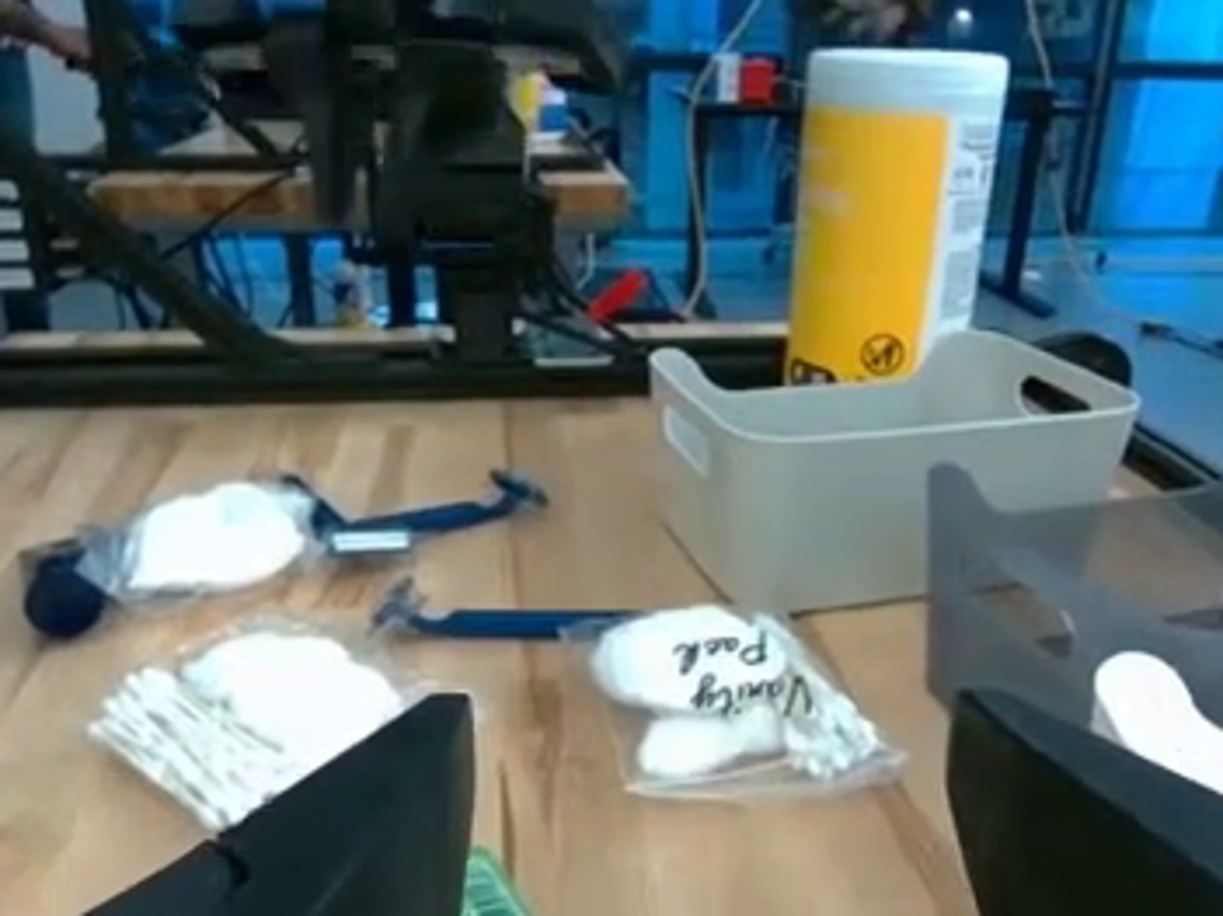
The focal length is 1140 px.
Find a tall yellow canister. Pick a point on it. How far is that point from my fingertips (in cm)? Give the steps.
Where the fingertips would meet: pixel (738, 757), depth ≈ 10.9 cm
Tall yellow canister: pixel (900, 102), depth ≈ 58.5 cm
Forward = object depth - fingertip depth = 58.5 - 10.9 = 47.6 cm
Right of the fingertips ≈ 13.0 cm
Down from the fingertips ≈ -25.6 cm
Total distance = √(forward² + right² + down²) = √(47.6² + 13.0² + (-25.6)²) = 55.6 cm
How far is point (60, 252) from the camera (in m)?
1.718
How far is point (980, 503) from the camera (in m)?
0.395
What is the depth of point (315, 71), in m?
0.464
